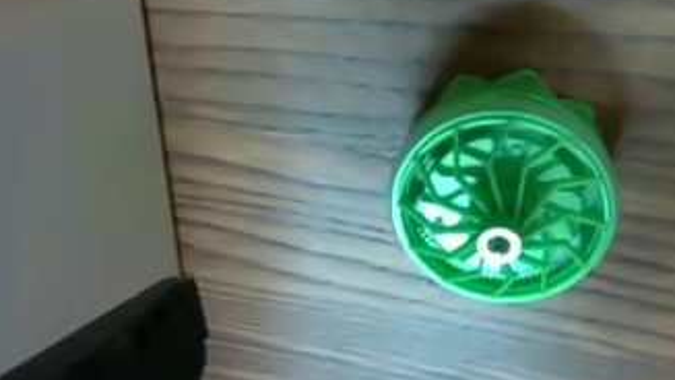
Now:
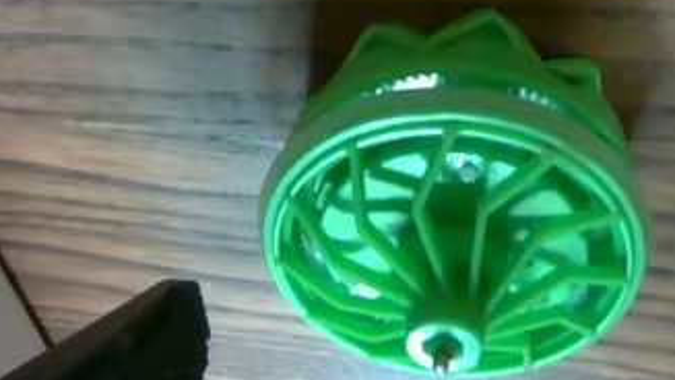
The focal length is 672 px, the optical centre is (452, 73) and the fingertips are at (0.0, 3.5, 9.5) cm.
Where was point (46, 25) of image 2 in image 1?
[257, 65]
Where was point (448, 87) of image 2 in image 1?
[508, 100]
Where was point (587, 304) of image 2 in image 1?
[580, 245]
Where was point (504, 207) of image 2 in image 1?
[535, 170]
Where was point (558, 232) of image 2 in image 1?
[564, 186]
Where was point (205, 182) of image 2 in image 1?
[334, 179]
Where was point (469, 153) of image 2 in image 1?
[517, 139]
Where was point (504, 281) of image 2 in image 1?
[533, 213]
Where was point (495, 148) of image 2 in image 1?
[532, 135]
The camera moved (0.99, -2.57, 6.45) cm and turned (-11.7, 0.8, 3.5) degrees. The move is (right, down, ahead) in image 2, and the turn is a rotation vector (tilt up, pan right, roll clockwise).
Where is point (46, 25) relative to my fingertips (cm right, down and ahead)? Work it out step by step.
Same point in image 1: (257, 65)
Lens distortion: small
With the camera's turn undone = (257, 65) rotated by (11.7, -0.8, -3.5) degrees = (238, -62)
Parallax in x = 238 - 46 = 192 px
Pixels from centre = 238 - 452 = -214 px
Depth = (focal length · move right - pixels from centre · move ahead) / parallax = (672 · 0.99 - (-214) · 6.45) / 192 = (665.28 - (-1380.3)) / 192 = 2045.58 / 192 = 10.7 cm
Right of the camera = (x - centre x) · depth / focal length = (46 - 452) · 10.7 / 672 = -6.5 cm
Down from the camera = (y - centre y) · depth / focal length = (25 - 73) · 10.7 / 672 = -0.8 cm
Offset = (right, down, depth) - fingertips = (-6.5, -0.8, 10.7) - (0.0, 3.5, 9.5) = (-6.5, -4.3, 1.2) cm
Is that point where the fingertips would close? no
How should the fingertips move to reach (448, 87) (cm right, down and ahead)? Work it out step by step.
Same point in image 1: (508, 100)
Lens distortion: small
With the camera's turn undone = (508, 100) rotated by (11.7, -0.8, -3.5) degrees = (497, -41)
Parallax in y = -41 - 87 = -128 px
Pixels from centre = -41 - 73 = -114 px
Depth = (focal length · move down - pixels from centre · move ahead) / parallax = (672 · (-2.57) - (-114) · 6.45) / (-128) = (-1727.04 - (-735.3)) / (-128) = -991.74 / (-128) = 7.7 cm
Right of the camera = (x - centre x) · depth / focal length = (448 - 452) · 7.7 / 672 = 0.0 cm
Down from the camera = (y - centre y) · depth / focal length = (87 - 73) · 7.7 / 672 = 0.2 cm
Offset = (right, down, depth) - fingertips = (0.0, 0.2, 7.7) - (0.0, 3.5, 9.5) = (0.0, -3.3, -1.8) cm
Is that point where the fingertips would close? no
